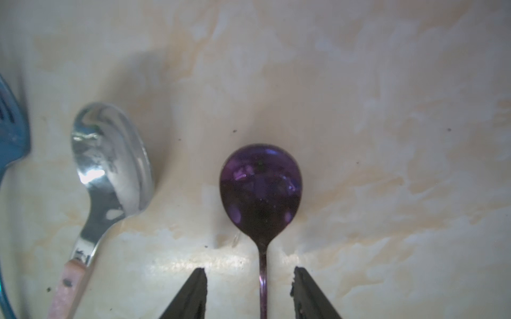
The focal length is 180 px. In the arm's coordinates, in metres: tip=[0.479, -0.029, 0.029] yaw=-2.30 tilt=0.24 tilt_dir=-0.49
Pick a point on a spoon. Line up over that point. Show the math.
Spoon: pixel (270, 210)
Going straight down, the gripper lands at: (262, 253)
Gap right in the image: about 0.003 m
Gap up in the image: about 0.030 m
Image right, in the arm's axes = (cos(yaw), sin(yaw)) = (cos(-2.30), sin(-2.30)) = (-0.666, -0.746)
Image up, in the arm's axes = (-sin(yaw), cos(yaw)) = (0.746, -0.666)
Move = gap right * image right + gap up * image up = 0.003 * (-0.666, -0.746) + 0.030 * (0.746, -0.666) = (0.020, -0.022) m
Goal = tip + move = (0.479, -0.029) + (0.020, -0.022) = (0.499, -0.051) m
Length of the move = sqrt(0.020^2 + (-0.022)^2) = 0.030 m
Lined up to begin with (within 0.02 m)? 0.030 >= 0.02, so no
